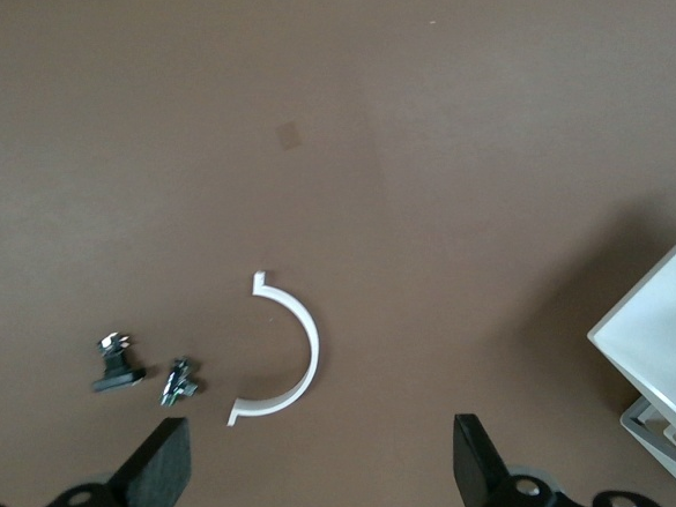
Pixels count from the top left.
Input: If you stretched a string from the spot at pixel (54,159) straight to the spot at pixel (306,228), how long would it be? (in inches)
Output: ~12.2in.
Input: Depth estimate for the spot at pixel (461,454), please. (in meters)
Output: ~0.138m.
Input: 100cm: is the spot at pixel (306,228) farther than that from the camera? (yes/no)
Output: No.
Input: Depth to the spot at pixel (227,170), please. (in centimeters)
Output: ~54.2cm.
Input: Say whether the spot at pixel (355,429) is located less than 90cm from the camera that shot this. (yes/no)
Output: Yes.
